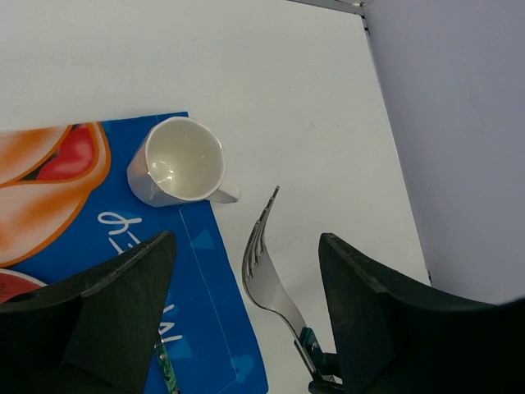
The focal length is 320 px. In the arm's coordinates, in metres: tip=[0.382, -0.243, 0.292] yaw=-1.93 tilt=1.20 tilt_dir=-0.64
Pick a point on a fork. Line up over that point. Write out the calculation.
Fork: pixel (265, 290)
Spot straight below the gripper: (246, 238)
Offset right in the picture ≈ 0.014 m
Offset up in the picture ≈ -0.024 m
Picture right, in the arm's axes = (cos(yaw), sin(yaw)) = (cos(-1.93), sin(-1.93)) = (-0.352, -0.936)
Picture up, in the arm's axes = (-sin(yaw), cos(yaw)) = (0.936, -0.352)
Move = offset right × picture right + offset up × picture up = 0.014 × (-0.352, -0.936) + (-0.024) × (0.936, -0.352) = (-0.027, -0.005) m
Goal = tip + move = (0.382, -0.243) + (-0.027, -0.005) = (0.355, -0.248) m
Length of the move = √((-0.027)² + (-0.005)²) = 0.027 m
Lined up before the move (within 0.02 m)? 0.027 ≥ 0.02, so no
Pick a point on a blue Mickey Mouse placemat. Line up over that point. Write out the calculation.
Blue Mickey Mouse placemat: pixel (207, 332)
Spot straight below the gripper: (246, 238)
Offset right in the picture ≈ 0.118 m (as if seen from straight overhead; perspective puts the point's pixel left of the landing spot)
Offset up in the picture ≈ -0.088 m
Picture right, in the arm's axes = (cos(yaw), sin(yaw)) = (cos(-1.93), sin(-1.93)) = (-0.352, -0.936)
Picture up, in the arm's axes = (-sin(yaw), cos(yaw)) = (0.936, -0.352)
Move = offset right × picture right + offset up × picture up = 0.118 × (-0.352, -0.936) + (-0.088) × (0.936, -0.352) = (-0.124, -0.079) m
Goal = tip + move = (0.382, -0.243) + (-0.124, -0.079) = (0.258, -0.322) m
Length of the move = √((-0.124)² + (-0.079)²) = 0.147 m
Lined up before the move (within 0.02 m)? 0.147 ≥ 0.02, so no
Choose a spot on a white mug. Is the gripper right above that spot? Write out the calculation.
White mug: pixel (177, 167)
Spot straight below the gripper: (246, 238)
Offset right in the picture ≈ 0.053 m (as if seen from straight overhead; perspective puts the point's pixel left of the landing spot)
Offset up in the picture ≈ 0.111 m
Picture right, in the arm's axes = (cos(yaw), sin(yaw)) = (cos(-1.93), sin(-1.93)) = (-0.352, -0.936)
Picture up, in the arm's axes = (-sin(yaw), cos(yaw)) = (0.936, -0.352)
Move = offset right × picture right + offset up × picture up = 0.053 × (-0.352, -0.936) + 0.111 × (0.936, -0.352) = (0.085, -0.089) m
Goal = tip + move = (0.382, -0.243) + (0.085, -0.089) = (0.467, -0.332) m
Length of the move = √(0.085² + (-0.089)²) = 0.123 m
Lined up (within 0.02 m)? 0.123 ≥ 0.02, so no
